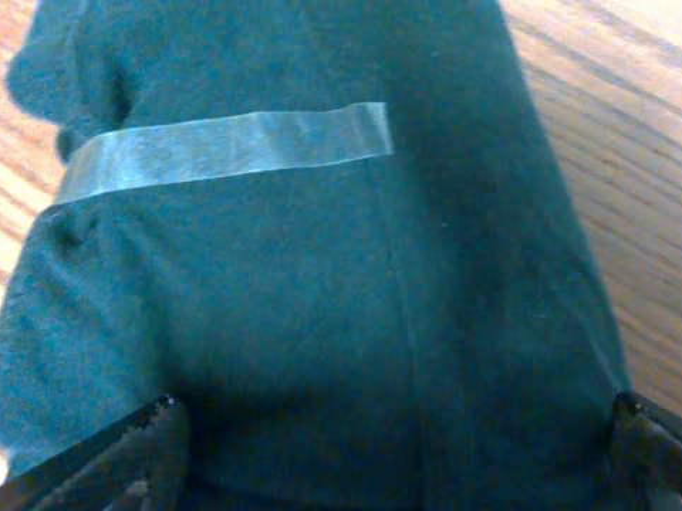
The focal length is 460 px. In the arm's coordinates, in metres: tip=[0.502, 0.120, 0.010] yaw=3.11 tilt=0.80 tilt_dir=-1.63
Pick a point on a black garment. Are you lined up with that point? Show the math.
Black garment: pixel (358, 303)
Going straight down, the gripper lands at: (382, 419)
Error right in the image ~ -0.007 m
Error up in the image ~ 0.027 m
Image right, in the arm's axes = (cos(yaw), sin(yaw)) = (cos(3.11), sin(3.11)) = (-1.000, 0.032)
Image up, in the arm's axes = (-sin(yaw), cos(yaw)) = (-0.032, -1.000)
Move = error right * image right + error up * image up = -0.007 * (-1.000, 0.032) + 0.027 * (-0.032, -1.000) = (0.006, -0.027) m
Goal = tip + move = (0.502, 0.120) + (0.006, -0.027) = (0.508, 0.093) m
Length of the move = sqrt(0.006**2 + (-0.027)**2) = 0.028 m
Lined up (within 0.02 m)? 0.028 >= 0.02, so no
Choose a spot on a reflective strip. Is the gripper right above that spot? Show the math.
Reflective strip: pixel (263, 141)
Going straight down, the gripper lands at: (382, 419)
Error right in the image ~ -0.032 m
Error up in the image ~ 0.069 m
Image right, in the arm's axes = (cos(yaw), sin(yaw)) = (cos(3.11), sin(3.11)) = (-1.000, 0.032)
Image up, in the arm's axes = (-sin(yaw), cos(yaw)) = (-0.032, -1.000)
Move = error right * image right + error up * image up = -0.032 * (-1.000, 0.032) + 0.069 * (-0.032, -1.000) = (0.030, -0.070) m
Goal = tip + move = (0.502, 0.120) + (0.030, -0.070) = (0.532, 0.050) m
Length of the move = sqrt(0.030**2 + (-0.070)**2) = 0.076 m
Lined up (within 0.02 m)? 0.076 >= 0.02, so no
